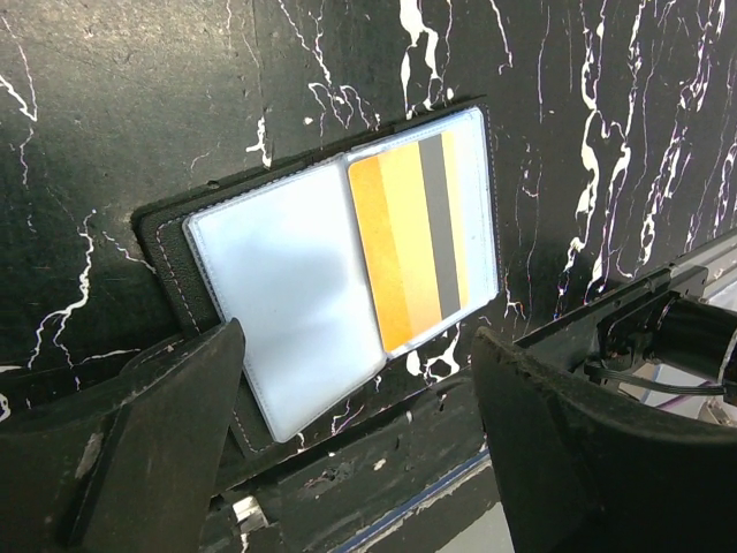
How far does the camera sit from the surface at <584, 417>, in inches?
3.0 in
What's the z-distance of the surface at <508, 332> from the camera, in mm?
273 mm
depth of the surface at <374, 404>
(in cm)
21.9 cm
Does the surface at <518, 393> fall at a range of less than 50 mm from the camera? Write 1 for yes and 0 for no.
0
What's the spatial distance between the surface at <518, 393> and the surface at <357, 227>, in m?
0.092 m
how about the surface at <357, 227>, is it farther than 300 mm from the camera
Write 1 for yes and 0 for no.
0
